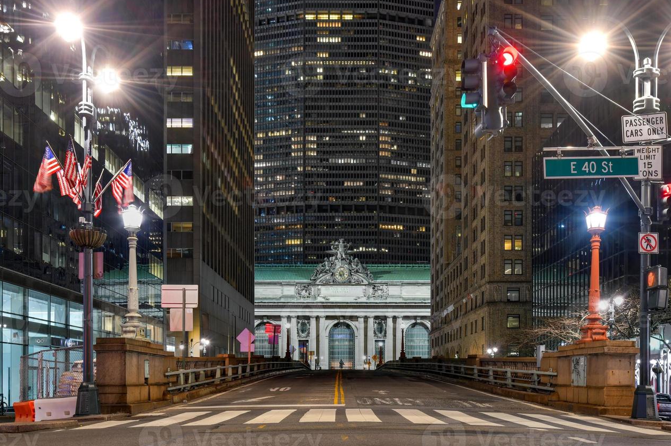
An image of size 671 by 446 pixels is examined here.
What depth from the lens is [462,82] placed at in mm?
15690

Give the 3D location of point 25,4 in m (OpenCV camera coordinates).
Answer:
(-16.87, -11.89, 44.43)

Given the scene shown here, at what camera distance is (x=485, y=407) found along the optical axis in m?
26.6

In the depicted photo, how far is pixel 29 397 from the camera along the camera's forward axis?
2645 centimetres

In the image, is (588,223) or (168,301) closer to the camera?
(588,223)

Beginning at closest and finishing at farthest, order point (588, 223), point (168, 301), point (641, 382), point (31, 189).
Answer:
point (641, 382), point (588, 223), point (168, 301), point (31, 189)

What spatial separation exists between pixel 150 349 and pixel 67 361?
4782 millimetres

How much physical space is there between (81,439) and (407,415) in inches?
355

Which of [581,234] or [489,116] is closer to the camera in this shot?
[489,116]

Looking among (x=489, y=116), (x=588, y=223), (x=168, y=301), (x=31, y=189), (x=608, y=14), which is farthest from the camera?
(x=608, y=14)

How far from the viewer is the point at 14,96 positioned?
142 feet

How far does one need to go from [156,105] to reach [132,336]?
56.5 meters

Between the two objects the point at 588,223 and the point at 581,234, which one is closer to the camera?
the point at 588,223

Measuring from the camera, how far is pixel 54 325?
48.3 metres

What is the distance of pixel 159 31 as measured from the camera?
77.9 metres

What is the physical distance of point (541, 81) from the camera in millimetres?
18717

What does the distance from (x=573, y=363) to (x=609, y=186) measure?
39091mm

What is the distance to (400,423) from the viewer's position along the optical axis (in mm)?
18719

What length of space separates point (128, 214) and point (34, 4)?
2598cm

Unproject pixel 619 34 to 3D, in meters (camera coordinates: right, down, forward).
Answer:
(23.99, -15.93, 68.87)

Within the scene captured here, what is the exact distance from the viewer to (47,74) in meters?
48.1

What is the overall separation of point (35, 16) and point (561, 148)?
36.4 m

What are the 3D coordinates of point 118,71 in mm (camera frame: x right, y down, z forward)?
(-16955, -11882, 63872)
